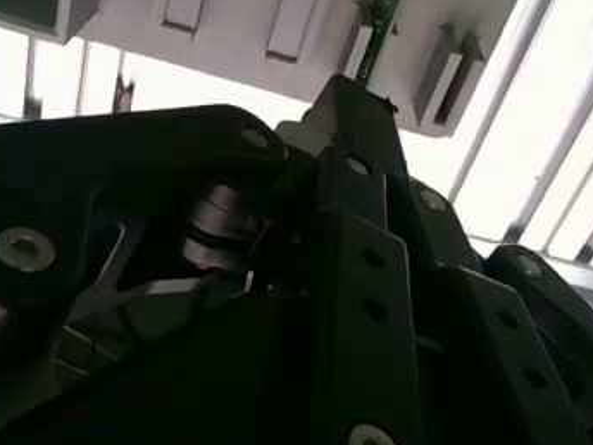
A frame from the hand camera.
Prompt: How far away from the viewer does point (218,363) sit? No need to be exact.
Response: 3 inches.

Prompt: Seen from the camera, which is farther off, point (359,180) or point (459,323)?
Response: Point (359,180).

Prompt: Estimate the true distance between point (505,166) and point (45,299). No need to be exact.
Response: 11 inches.

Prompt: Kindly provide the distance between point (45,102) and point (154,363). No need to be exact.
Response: 10 inches.

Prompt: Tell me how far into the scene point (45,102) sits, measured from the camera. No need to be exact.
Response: 12 inches.

